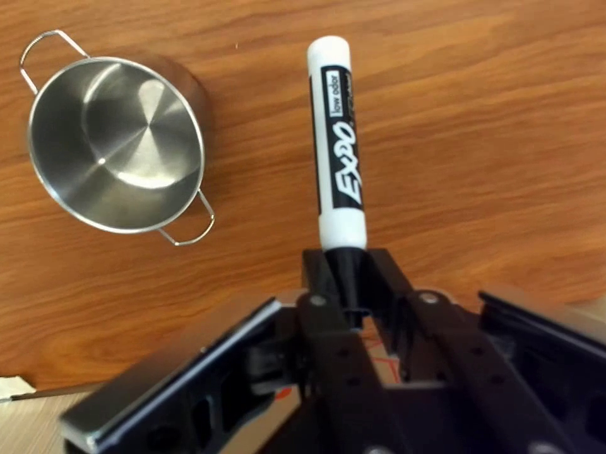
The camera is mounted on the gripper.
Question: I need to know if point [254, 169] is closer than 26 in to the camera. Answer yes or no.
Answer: Yes.

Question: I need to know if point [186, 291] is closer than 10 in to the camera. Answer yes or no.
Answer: No.

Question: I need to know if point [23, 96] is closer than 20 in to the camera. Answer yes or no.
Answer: Yes.

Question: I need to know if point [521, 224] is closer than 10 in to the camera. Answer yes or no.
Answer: No.

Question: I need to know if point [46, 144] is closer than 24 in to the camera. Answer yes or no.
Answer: Yes.

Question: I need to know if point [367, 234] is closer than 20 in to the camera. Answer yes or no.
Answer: Yes.

